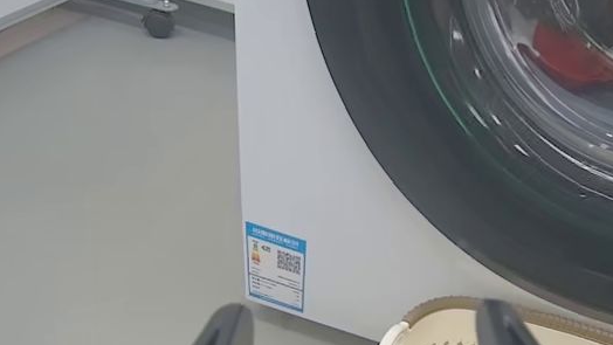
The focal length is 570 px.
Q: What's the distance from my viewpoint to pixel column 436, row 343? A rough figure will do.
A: 49 centimetres.
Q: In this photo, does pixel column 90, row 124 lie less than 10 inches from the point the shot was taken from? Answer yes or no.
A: No.
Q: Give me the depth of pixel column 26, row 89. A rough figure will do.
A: 86 centimetres.
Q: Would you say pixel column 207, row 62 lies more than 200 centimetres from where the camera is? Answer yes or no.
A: No.
